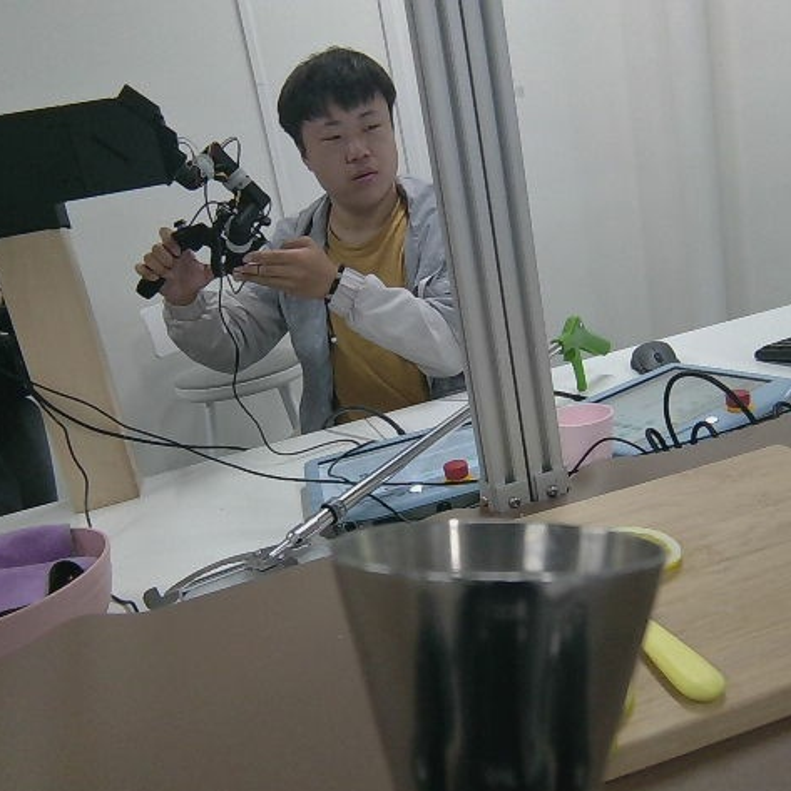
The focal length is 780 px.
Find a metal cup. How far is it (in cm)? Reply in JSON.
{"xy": [497, 631], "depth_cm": 17.6}
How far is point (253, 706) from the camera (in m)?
0.44
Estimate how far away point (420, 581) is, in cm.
18.4
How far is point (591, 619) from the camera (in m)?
0.18
